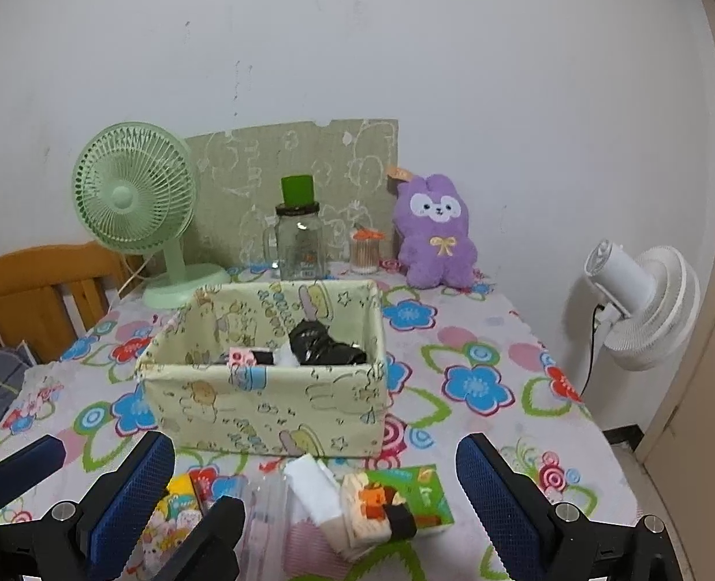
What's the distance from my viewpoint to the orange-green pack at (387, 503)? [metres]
0.205 m or so.
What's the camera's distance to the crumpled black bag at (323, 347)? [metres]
Estimated at 0.325 m.
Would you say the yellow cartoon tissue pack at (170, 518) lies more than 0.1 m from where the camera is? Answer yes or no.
Yes.
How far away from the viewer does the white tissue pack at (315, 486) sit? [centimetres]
About 23.2 cm.
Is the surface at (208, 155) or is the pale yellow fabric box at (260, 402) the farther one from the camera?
The surface at (208, 155) is the more distant one.
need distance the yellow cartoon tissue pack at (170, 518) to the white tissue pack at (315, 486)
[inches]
Around 4.4 in, point to point.
